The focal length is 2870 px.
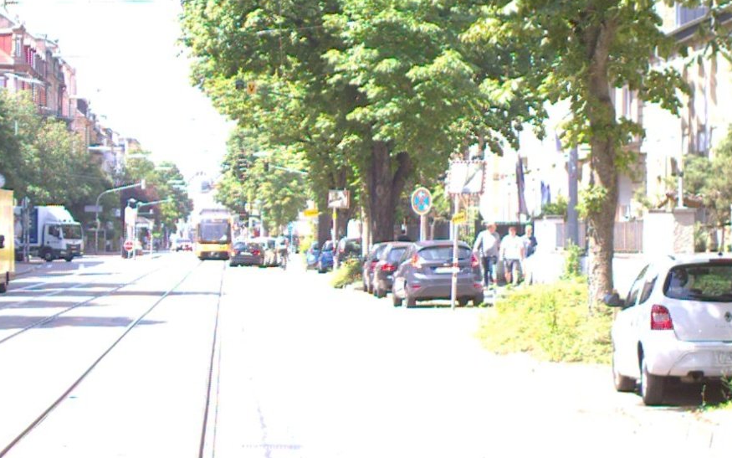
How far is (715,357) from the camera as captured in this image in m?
27.8

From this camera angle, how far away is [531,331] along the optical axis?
41228 millimetres

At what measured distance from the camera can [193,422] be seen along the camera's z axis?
2399cm

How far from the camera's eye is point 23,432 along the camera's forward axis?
22583mm

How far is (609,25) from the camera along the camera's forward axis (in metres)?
37.2

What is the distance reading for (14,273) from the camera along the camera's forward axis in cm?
7412

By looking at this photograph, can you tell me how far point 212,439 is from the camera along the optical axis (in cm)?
2181

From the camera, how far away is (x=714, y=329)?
27892 mm
